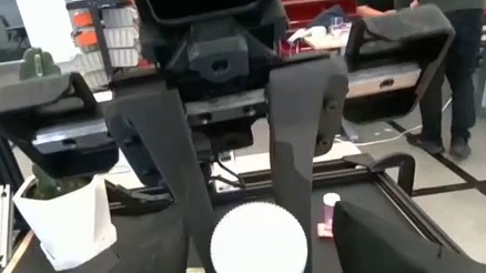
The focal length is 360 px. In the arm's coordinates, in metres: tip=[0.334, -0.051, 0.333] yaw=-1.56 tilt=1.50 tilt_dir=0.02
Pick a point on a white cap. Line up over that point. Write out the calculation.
White cap: at (260, 245)
Spot straight below the gripper: (260, 215)
Error right in the picture ≈ -0.001 m
Error up in the picture ≈ -0.009 m
Picture right, in the arm's axes = (cos(yaw), sin(yaw)) = (cos(-1.56), sin(-1.56)) = (0.011, -1.000)
Picture up, in the arm's axes = (-sin(yaw), cos(yaw)) = (1.000, 0.011)
Move = error right × picture right + error up × picture up = -0.001 × (0.011, -1.000) + (-0.009) × (1.000, 0.011) = (-0.009, 0.001) m
Goal = tip + move = (0.334, -0.051) + (-0.009, 0.001) = (0.325, -0.050) m
Distance to move = √((-0.009)² + 0.001²) = 0.009 m
Lined up already (within 0.02 m)? 0.009 < 0.02, so yes
